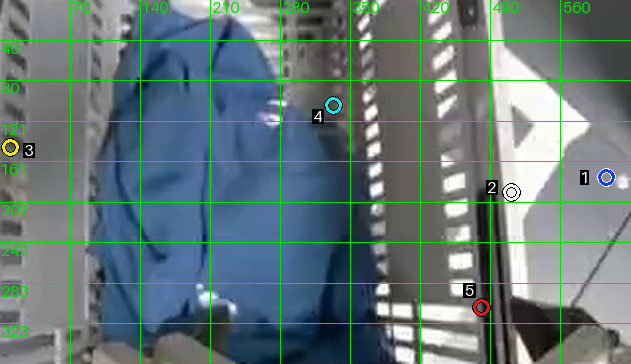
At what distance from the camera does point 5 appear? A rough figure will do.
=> It's roughly 37 cm from the lens.
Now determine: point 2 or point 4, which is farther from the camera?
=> Point 4 is the farther one.
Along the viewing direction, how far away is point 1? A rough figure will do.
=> It's roughly 62 cm from the lens.
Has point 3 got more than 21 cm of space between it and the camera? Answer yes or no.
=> yes
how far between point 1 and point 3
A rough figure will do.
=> It's about 52 cm.
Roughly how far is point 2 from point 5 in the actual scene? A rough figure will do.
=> Approximately 7 cm.
